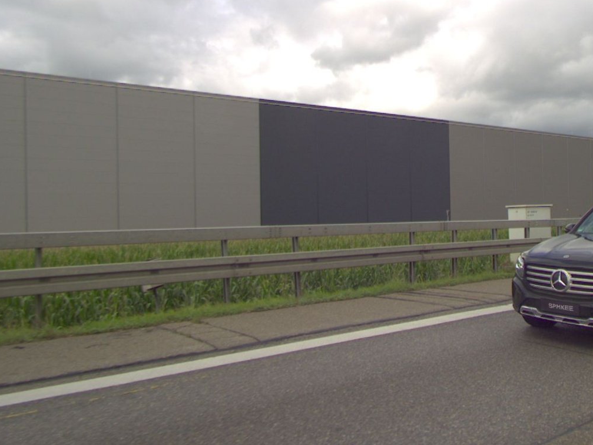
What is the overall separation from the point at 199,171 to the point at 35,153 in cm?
1457

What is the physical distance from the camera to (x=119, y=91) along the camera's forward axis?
56.8 metres

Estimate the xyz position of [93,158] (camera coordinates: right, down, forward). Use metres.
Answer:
(-18.05, -5.64, 55.76)

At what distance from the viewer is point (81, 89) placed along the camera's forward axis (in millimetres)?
55110

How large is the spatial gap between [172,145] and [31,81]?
12952 mm

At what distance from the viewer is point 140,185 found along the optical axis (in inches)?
2275

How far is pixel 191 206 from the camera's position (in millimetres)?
60478

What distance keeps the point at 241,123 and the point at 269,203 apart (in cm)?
883

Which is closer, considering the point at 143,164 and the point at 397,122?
the point at 143,164

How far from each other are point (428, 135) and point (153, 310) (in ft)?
219

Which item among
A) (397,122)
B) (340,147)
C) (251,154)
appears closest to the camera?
(251,154)

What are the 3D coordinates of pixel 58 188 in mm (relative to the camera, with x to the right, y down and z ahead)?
(-20489, -2910, 54277)

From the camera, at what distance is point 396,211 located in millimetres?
74597

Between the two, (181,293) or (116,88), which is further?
(116,88)

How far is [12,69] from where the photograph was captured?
5227 centimetres

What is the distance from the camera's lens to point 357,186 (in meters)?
71.1

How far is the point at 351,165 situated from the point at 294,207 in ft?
31.0

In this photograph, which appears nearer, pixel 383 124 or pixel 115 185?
pixel 115 185

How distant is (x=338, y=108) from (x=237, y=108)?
13.0 m

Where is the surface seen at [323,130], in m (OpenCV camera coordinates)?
(3.30, -10.39, 68.51)

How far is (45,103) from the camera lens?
53.6 metres

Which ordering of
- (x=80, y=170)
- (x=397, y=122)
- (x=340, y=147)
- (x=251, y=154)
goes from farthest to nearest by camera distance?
(x=397, y=122) > (x=340, y=147) > (x=251, y=154) > (x=80, y=170)

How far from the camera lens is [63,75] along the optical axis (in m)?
54.3
